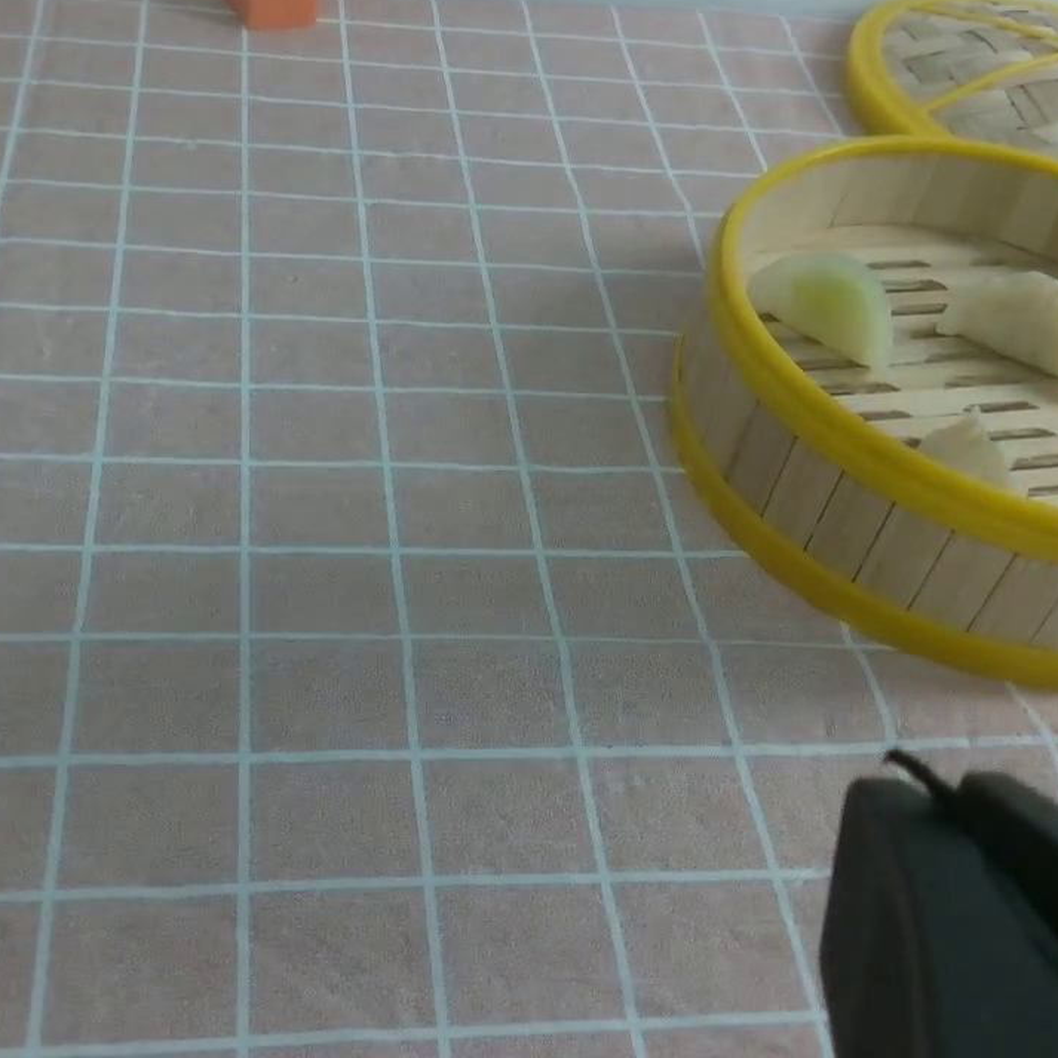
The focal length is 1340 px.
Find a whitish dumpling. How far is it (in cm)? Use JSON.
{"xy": [816, 291], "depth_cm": 48.5}
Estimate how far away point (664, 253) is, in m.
0.568
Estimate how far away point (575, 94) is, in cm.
65.4
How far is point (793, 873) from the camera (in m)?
0.367
